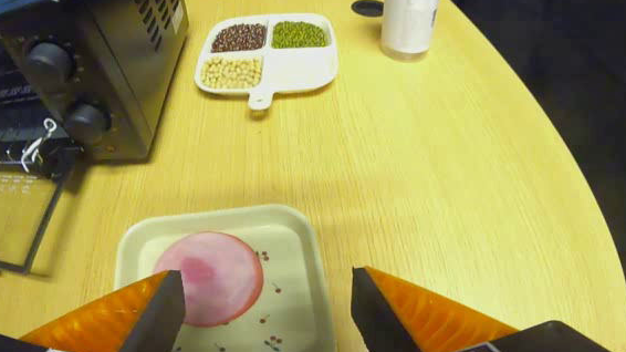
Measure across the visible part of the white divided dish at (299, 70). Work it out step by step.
Real size ≈ 16.2 cm
Opposite edges: (196, 65), (338, 57)
Size in the image = sqrt((338 - 196)^2 + (65 - 57)^2) = 142 px
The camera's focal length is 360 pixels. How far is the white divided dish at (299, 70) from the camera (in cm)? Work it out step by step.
Depth = focal length * real size / size in the image = 360 * 16.2 / 142 = 41.1 cm
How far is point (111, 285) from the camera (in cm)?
25.3
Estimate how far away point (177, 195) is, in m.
0.311
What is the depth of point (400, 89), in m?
0.364
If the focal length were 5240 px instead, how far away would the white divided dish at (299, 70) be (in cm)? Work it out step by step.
Depth = focal length * real size / size in the image = 5240 * 16.2 / 142 = 597.8 cm
